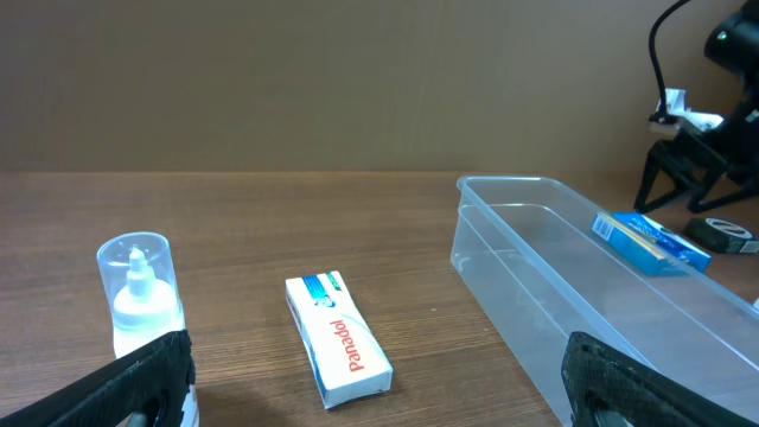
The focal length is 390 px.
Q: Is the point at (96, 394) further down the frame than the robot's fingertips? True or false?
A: True.
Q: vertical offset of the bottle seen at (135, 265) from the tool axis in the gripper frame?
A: The gripper should go 0.031 m down.
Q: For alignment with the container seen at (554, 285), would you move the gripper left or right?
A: My answer: right.
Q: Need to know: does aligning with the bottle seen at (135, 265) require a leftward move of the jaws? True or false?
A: True.
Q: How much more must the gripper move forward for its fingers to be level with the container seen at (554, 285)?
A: Something like 0.152 m.
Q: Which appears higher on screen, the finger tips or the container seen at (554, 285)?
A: The container seen at (554, 285) is higher in the shot.
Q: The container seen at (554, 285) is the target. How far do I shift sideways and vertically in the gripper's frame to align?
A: You'd move 0.124 m right and 0.093 m down.
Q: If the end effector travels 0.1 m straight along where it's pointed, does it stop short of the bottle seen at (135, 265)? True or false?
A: False.
